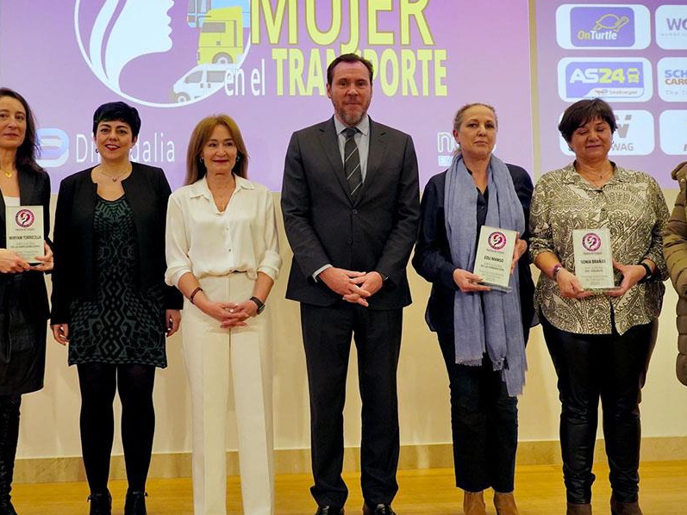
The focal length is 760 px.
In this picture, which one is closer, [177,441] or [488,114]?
[488,114]

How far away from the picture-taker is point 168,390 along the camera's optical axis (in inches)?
157

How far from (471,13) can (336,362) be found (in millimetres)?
2266

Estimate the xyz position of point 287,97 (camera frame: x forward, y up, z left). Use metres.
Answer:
(4.08, 0.86, 0.30)

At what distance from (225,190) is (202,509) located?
126 centimetres

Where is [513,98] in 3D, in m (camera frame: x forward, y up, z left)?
(4.22, 0.87, -0.93)

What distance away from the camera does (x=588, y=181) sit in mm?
2963

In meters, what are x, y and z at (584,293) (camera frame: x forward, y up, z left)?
(2.80, -0.13, -0.87)

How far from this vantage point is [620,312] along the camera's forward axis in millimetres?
2808

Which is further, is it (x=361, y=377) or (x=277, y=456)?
(x=277, y=456)

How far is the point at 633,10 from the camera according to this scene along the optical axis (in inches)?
171

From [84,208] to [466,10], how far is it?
7.85 ft

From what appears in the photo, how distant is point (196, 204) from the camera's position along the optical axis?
3.01 meters

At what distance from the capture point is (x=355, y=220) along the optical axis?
9.79ft

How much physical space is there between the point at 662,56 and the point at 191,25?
2.62m

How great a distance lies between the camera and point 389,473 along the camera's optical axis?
9.86 feet

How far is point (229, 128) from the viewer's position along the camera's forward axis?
308 cm

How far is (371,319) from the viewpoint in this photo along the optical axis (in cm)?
298

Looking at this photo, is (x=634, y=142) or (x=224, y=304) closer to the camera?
(x=224, y=304)

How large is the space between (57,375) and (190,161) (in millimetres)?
1549

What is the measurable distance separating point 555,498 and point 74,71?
3.20m
